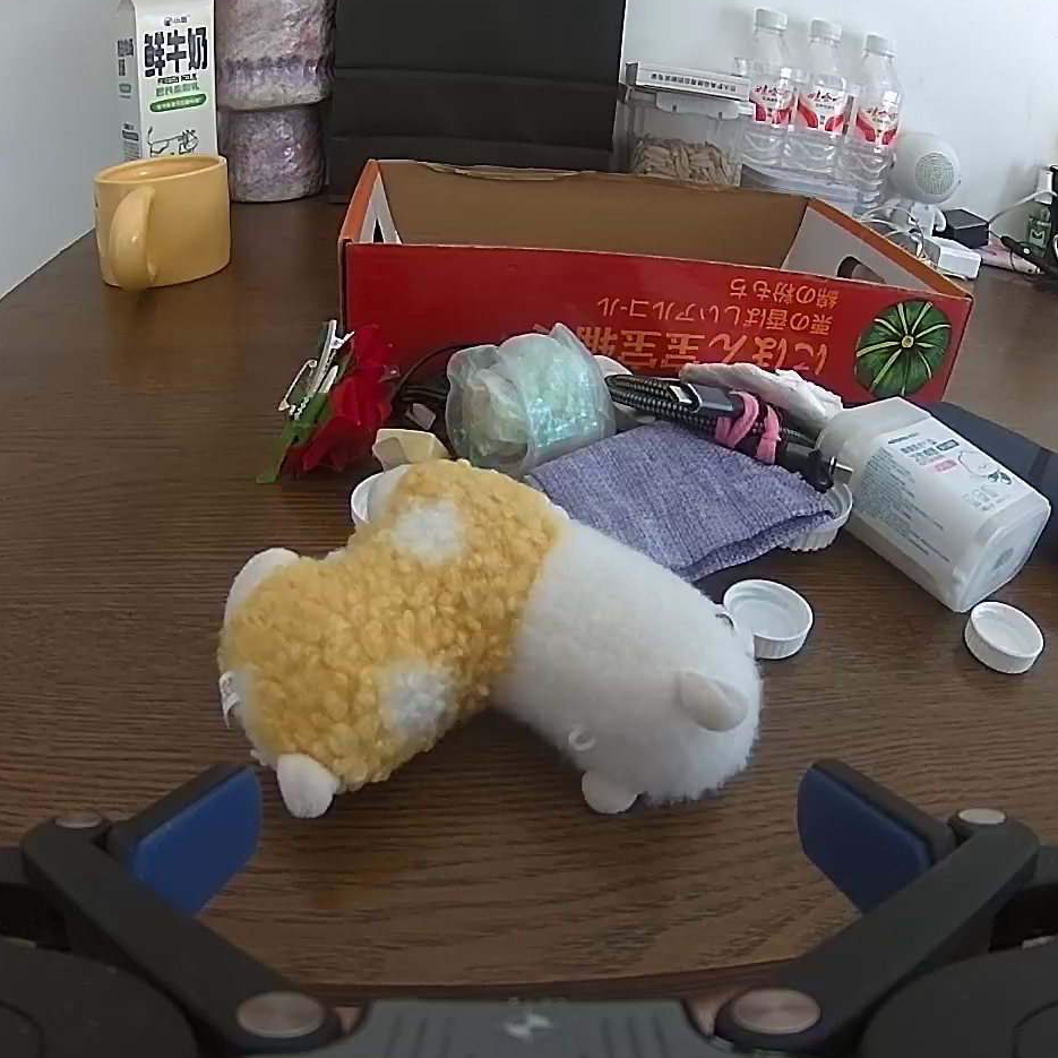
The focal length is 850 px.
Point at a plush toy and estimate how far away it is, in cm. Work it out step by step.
Pixel: (469, 593)
Endpoints: (221, 641), (738, 635)
Size in pixels = √((738 - 221)² + (641 - 635)²) = 517 px
Real size ≈ 12.5 cm
Distance from the camera = focal length · real size / size in pixels = 850 · 12.5 / 517 = 20.6 cm
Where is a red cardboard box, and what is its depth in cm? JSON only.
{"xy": [657, 272], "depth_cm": 37.1}
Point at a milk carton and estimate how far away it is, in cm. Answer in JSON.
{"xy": [168, 10], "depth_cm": 54.6}
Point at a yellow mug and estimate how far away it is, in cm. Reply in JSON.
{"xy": [161, 209], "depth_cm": 47.4}
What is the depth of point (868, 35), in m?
0.717
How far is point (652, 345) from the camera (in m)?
0.395
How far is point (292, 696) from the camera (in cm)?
17.9
